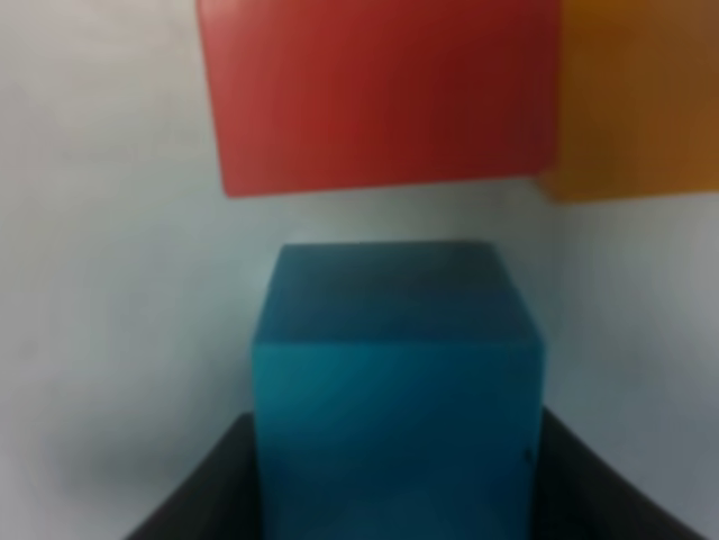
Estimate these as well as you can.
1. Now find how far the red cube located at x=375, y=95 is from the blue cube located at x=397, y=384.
~0.038 m
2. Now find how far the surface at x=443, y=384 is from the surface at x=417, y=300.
~0.015 m
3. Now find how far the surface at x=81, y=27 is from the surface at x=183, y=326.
~0.053 m
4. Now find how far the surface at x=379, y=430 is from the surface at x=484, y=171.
~0.039 m
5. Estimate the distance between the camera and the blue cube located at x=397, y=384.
~0.092 m
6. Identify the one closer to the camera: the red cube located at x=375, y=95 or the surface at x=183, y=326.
the red cube located at x=375, y=95
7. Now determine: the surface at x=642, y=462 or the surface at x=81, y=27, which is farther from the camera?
the surface at x=642, y=462
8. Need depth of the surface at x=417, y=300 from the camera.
~0.102 m
